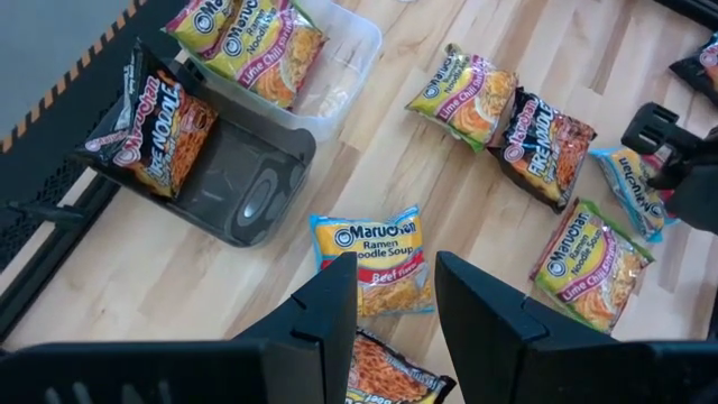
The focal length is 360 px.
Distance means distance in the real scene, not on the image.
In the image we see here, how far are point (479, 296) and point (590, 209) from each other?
464 mm

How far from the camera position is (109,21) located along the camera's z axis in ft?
4.348

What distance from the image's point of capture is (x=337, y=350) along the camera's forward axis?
0.070 meters

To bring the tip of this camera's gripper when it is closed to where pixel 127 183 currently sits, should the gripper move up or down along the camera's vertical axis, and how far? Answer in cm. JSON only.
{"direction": "up", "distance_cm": 4.0}

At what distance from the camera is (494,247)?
453mm

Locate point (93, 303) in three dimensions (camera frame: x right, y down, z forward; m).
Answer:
(-0.287, 0.105, 0.384)

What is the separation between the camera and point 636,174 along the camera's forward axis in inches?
18.42

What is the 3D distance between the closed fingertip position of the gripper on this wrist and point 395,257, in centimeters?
28.5

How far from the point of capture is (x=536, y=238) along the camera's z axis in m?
0.463

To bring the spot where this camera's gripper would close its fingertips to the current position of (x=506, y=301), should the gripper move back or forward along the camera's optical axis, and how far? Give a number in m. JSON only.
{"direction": "back", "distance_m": 0.037}

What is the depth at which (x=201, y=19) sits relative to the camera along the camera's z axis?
370 mm

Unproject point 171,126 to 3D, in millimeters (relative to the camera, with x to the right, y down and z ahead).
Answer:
(-196, -81, 371)

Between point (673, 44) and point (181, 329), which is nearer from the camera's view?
point (181, 329)

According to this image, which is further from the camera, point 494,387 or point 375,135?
point 375,135

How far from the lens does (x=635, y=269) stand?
43.2 cm

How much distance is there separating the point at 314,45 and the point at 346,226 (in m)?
0.235

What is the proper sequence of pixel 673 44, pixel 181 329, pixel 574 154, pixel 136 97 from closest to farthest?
1. pixel 136 97
2. pixel 181 329
3. pixel 574 154
4. pixel 673 44

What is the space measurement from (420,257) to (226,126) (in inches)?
10.97

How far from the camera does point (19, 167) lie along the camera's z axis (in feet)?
3.792

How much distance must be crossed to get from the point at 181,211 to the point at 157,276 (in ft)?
0.248

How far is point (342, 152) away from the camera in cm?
46.2

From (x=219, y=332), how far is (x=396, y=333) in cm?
19.5

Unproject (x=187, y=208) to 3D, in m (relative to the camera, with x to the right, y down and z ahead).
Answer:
(-0.202, 0.003, 0.419)

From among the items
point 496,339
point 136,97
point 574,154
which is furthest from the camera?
point 574,154

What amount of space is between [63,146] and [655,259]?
1.572 meters

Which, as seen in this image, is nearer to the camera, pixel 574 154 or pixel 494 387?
pixel 494 387

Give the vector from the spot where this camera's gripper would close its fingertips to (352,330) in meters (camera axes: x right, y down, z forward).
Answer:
(-0.012, 0.012, -0.020)
